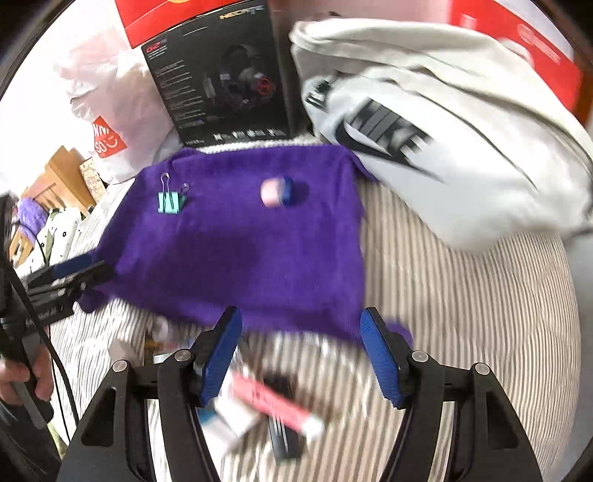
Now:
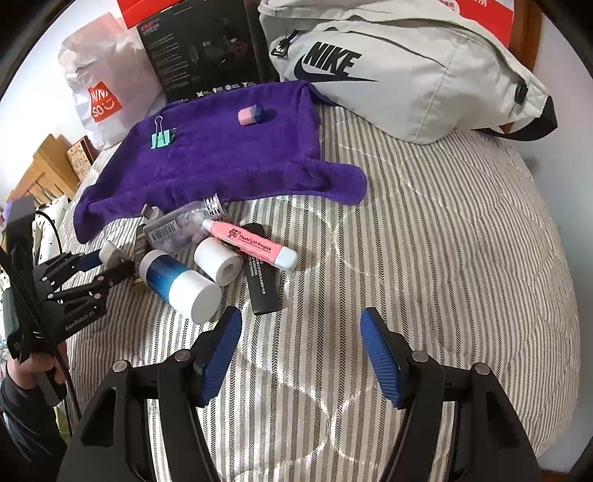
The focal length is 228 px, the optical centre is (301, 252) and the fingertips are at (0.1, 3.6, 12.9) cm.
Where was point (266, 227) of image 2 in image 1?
[292, 376]
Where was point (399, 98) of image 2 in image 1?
[469, 210]
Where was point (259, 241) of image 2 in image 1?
[285, 407]
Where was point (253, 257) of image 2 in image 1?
[277, 420]
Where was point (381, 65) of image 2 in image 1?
[457, 162]
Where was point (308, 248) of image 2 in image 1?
[335, 405]
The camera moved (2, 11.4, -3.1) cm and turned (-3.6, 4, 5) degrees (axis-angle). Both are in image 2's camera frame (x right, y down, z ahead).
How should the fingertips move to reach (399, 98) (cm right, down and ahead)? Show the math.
In image 1: (469, 210)
Lens distortion: too large to triangulate
Estimated depth ~ 19.5 cm
Right of the camera ~ 11.0 cm
Down from the camera ~ -17.2 cm
Offset = (right, down, depth) - fingertips = (11.0, -17.2, 19.5) - (0.1, 3.6, 12.9) = (10.9, -20.8, 6.6) cm
Is that point where the fingertips would close? no
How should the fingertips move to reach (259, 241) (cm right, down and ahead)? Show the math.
In image 1: (285, 407)
Lens distortion: too large to triangulate
Estimated depth ~ 17.4 cm
Right of the camera = (x - centre x) * depth / focal length = (259 - 301) * 17.4 / 228 = -3.2 cm
Down from the camera = (y - centre y) * depth / focal length = (241 - 252) * 17.4 / 228 = -0.8 cm
Offset = (right, down, depth) - fingertips = (-3.2, -0.8, 17.4) - (0.1, 3.6, 12.9) = (-3.3, -4.4, 4.5) cm
Is that point where the fingertips would close? no
